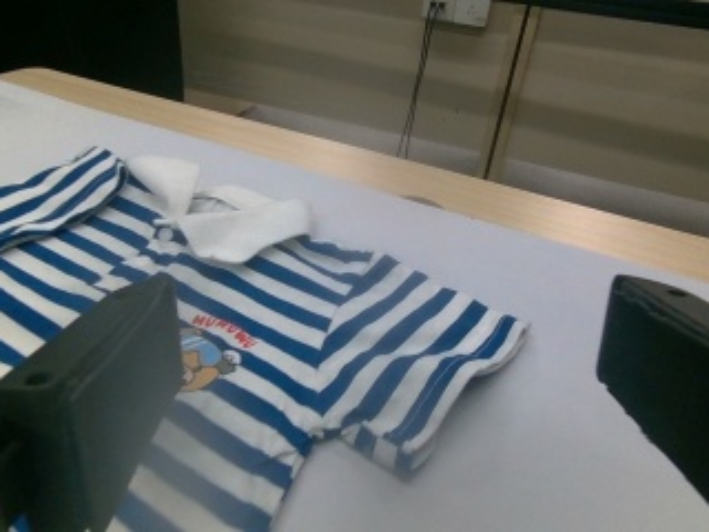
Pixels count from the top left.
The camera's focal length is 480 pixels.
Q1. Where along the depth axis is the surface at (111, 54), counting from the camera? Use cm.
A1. Somewhere near 111.2cm.

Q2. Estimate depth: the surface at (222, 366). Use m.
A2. Roughly 0.212m from the viewpoint.

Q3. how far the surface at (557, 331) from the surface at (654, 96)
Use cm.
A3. Approximately 117.2cm.

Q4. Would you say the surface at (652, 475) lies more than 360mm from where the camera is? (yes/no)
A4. No.

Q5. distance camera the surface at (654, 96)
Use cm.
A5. Maybe 114.5cm.

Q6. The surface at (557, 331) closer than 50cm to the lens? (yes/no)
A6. Yes.

